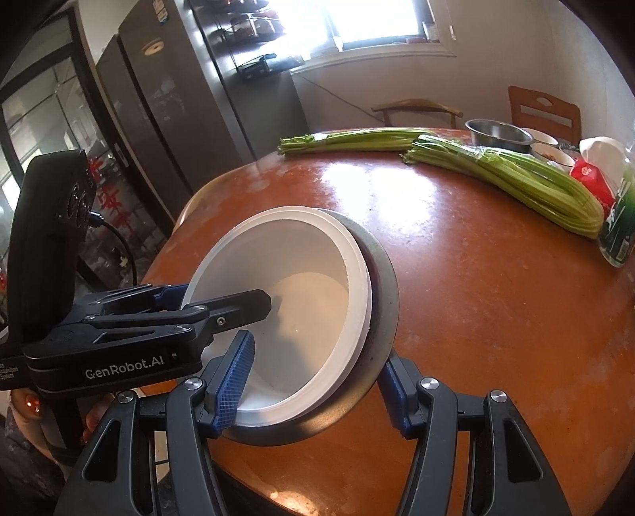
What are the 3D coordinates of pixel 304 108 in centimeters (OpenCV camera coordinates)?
(-5.4, -97.9, 123.3)

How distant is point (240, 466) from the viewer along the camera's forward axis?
0.16m

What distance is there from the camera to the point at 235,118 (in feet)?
2.71

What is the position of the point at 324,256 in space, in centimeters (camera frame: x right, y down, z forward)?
(0.6, -0.8, 13.1)

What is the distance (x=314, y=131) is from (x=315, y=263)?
4.834ft

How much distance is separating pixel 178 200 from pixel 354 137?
1.26 metres

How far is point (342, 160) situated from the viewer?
0.51 metres

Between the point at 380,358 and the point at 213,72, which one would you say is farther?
the point at 213,72

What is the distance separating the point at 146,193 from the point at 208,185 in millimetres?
1119

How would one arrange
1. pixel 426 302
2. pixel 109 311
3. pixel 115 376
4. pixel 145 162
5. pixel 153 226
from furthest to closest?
1. pixel 153 226
2. pixel 145 162
3. pixel 426 302
4. pixel 109 311
5. pixel 115 376

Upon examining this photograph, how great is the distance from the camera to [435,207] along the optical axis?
0.32 metres

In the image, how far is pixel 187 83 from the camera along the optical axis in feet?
2.20

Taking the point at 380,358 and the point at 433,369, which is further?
the point at 433,369

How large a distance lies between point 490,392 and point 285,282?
0.13m

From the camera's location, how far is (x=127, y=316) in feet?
0.29

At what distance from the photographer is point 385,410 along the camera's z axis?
0.557 feet

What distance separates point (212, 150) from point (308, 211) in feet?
3.44

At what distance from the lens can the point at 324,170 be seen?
0.49 m

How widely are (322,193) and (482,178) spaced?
29.1 centimetres

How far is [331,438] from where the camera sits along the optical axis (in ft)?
0.54

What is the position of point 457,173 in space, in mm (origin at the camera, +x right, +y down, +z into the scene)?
(263, -180, 367)

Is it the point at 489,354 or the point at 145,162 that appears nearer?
the point at 489,354

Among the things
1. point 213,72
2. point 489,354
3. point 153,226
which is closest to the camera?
point 489,354
